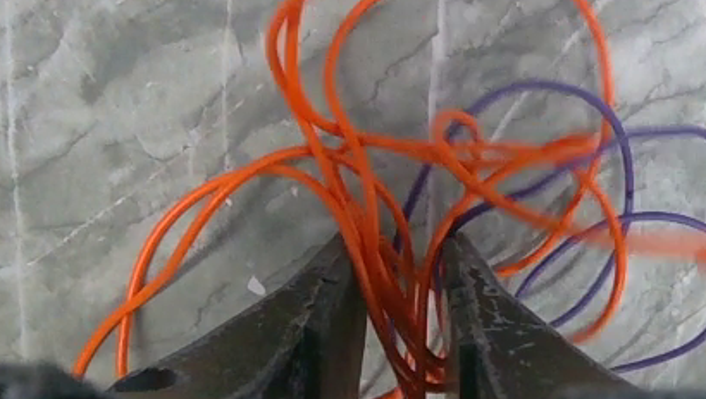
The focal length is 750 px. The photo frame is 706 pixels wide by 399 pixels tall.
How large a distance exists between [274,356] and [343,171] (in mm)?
67

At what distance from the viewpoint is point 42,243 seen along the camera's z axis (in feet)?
0.46

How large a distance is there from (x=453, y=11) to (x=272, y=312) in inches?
2.91

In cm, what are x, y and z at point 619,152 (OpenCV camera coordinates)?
(6.1, -1.1, 16.6)

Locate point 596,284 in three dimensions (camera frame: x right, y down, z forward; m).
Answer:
(0.059, 0.021, 0.176)

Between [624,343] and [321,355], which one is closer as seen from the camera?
[321,355]

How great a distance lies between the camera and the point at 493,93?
0.15 metres

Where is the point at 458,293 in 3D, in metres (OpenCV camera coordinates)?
(0.016, 0.014, 0.108)

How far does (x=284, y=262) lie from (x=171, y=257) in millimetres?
22

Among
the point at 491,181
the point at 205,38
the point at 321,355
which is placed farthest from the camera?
the point at 491,181

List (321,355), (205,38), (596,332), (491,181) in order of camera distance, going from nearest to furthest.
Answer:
1. (321,355)
2. (205,38)
3. (491,181)
4. (596,332)

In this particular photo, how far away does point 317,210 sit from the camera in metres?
0.15

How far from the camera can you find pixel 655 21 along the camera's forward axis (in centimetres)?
15.7

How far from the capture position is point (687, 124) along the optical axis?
0.17 metres

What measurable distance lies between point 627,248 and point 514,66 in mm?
57

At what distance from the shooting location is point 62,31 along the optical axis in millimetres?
128

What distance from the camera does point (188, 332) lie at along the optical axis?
152mm

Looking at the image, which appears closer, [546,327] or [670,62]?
[546,327]

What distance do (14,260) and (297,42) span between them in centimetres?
6.3

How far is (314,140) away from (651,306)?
0.10 metres

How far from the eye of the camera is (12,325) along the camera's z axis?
143mm

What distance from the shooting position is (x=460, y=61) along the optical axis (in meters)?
0.15
